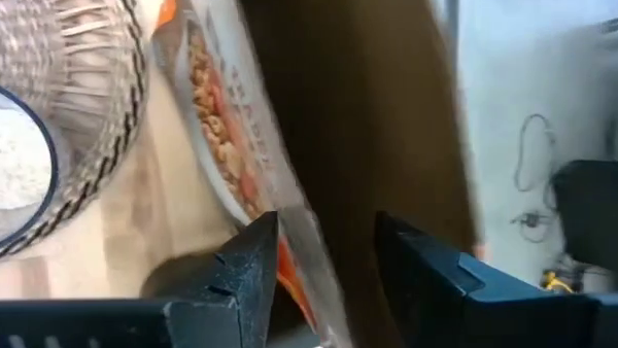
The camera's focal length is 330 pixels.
Along the camera's viewing axis, pixel x=546, y=114 is 6.3 feet out.
The z-distance from the camera to pixel x=531, y=209 is 6.3 feet.
Depth-wise, of pixel x=87, y=261 and pixel x=582, y=276, the nearer is pixel x=87, y=261.
